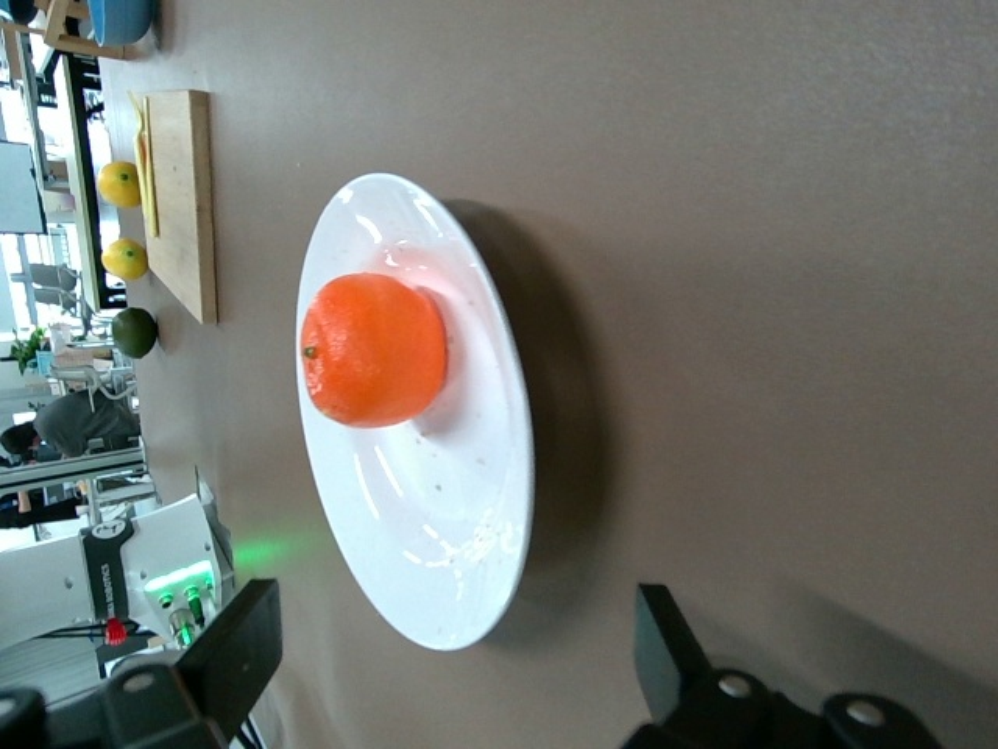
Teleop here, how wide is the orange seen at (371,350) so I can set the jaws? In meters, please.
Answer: 0.066
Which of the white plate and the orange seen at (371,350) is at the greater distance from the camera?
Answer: white plate
